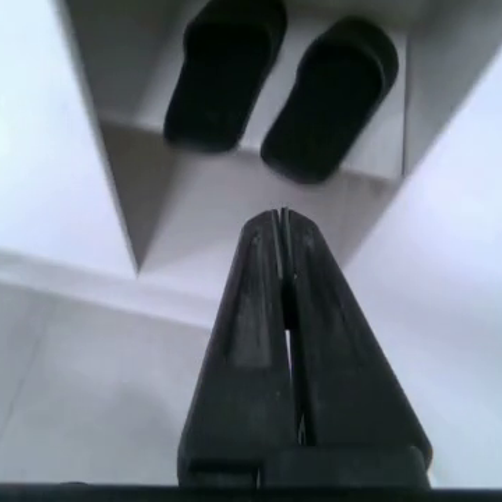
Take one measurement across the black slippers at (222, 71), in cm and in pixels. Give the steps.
Actual span ≈ 9.3 cm
Opposite edges: (183, 62), (264, 82)
Apparent span = √((264 − 183)² + (82 − 62)²) = 83 px
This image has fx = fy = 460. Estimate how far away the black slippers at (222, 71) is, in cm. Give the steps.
Depth = focal length × actual span ÷ apparent span = 460 × 9.3 ÷ 83 = 51.5 cm
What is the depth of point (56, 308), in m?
0.823
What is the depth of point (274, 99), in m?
0.500
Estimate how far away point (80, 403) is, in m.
0.761
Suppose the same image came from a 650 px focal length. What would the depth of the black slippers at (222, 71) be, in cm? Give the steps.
Depth = focal length × actual span ÷ apparent span = 650 × 9.3 ÷ 83 = 72.8 cm
